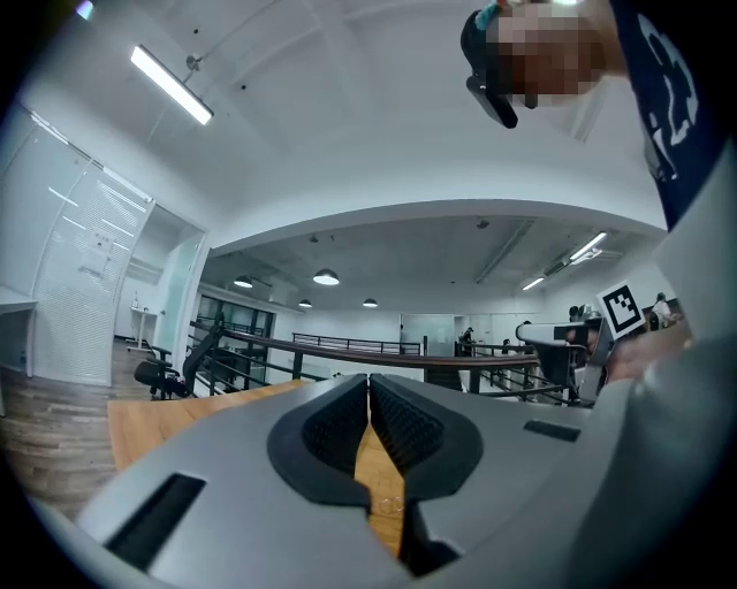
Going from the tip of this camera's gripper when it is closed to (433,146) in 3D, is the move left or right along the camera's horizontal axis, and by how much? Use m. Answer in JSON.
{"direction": "right", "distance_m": 0.684}

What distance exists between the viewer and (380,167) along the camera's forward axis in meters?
1.530

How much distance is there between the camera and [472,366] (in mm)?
904

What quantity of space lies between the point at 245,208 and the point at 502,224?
191.99 inches

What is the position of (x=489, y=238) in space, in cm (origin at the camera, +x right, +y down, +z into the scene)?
(298.5, -127.7, 360.6)

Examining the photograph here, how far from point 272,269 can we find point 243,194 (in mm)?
3639

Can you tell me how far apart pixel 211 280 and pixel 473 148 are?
20.923 ft

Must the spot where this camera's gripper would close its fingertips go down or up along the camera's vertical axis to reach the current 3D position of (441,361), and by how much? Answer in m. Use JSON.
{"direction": "down", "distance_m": 0.381}

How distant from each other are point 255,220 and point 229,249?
683mm

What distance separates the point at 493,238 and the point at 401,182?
140.44 inches

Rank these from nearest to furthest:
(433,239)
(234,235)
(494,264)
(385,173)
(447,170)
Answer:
(447,170), (385,173), (234,235), (433,239), (494,264)

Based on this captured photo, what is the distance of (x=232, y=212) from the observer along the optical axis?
2.333 meters

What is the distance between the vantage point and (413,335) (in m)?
6.518

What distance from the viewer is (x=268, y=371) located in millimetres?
6748

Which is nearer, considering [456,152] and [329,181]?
[456,152]

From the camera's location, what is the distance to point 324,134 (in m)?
1.962

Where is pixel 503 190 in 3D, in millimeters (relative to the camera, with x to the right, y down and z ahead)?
(1107, -817, 1072)

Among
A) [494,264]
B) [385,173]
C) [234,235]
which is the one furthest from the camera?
[494,264]

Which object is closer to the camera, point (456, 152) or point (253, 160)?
point (456, 152)

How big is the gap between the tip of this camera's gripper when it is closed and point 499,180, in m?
1.795

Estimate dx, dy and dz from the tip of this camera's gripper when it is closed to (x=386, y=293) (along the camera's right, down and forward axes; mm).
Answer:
(761, 47, 6595)

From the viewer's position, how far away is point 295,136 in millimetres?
1947

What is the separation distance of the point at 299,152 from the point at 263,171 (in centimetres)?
78.6

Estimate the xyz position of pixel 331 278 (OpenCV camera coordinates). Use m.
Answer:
(-0.684, -0.240, 3.317)

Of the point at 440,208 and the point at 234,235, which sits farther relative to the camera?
the point at 234,235

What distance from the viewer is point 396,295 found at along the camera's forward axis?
21.655 feet

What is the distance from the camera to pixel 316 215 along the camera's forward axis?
1.557 m
